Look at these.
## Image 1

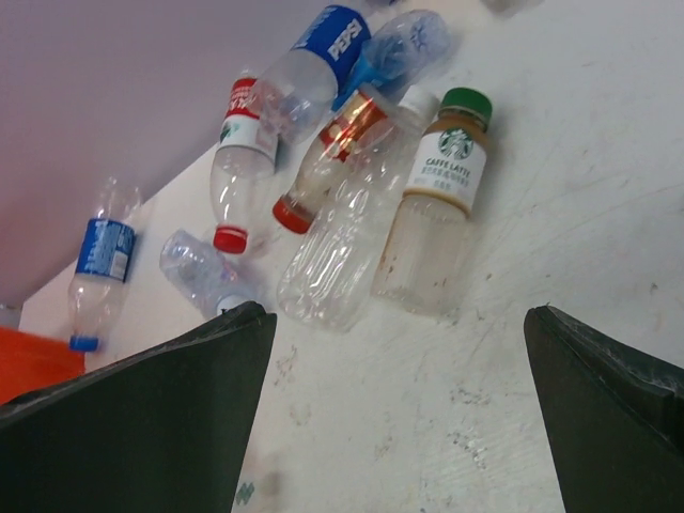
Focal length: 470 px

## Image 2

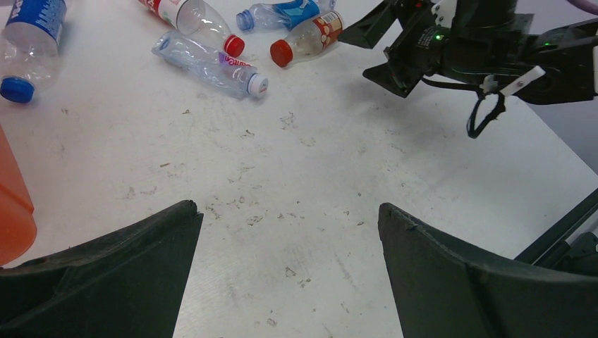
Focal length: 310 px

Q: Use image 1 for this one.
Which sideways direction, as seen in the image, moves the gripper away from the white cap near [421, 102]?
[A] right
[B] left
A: [B] left
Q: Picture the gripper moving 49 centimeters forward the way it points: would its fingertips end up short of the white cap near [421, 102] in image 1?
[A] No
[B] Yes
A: [A] No
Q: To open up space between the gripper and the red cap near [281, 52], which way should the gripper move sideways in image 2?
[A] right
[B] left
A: [A] right
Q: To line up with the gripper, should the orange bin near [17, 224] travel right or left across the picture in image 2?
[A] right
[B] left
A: [A] right
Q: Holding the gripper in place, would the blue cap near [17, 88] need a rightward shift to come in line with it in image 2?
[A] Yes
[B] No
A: [A] Yes
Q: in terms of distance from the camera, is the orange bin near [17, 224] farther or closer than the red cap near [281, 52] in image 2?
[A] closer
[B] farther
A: [A] closer
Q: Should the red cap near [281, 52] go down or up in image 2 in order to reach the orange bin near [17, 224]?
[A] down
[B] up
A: [A] down
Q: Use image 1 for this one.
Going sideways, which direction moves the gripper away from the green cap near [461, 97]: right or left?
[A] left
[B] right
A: [A] left
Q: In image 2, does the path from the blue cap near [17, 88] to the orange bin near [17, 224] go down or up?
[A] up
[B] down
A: [B] down
